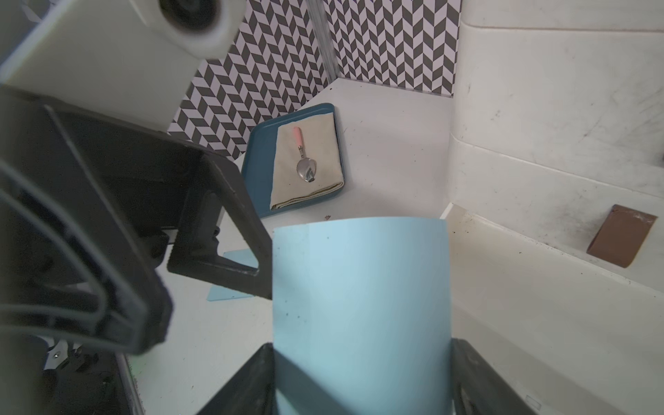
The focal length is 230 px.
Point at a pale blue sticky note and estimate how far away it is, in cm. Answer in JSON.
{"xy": [363, 304], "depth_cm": 7.6}
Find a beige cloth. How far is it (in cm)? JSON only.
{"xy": [291, 191], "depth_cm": 42.7}
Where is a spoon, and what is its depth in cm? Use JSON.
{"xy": [307, 163], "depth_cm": 45.9}
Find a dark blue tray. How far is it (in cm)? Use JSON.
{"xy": [261, 147], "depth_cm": 55.2}
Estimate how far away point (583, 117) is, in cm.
13.1
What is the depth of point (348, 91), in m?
0.62
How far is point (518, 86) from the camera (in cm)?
14.2
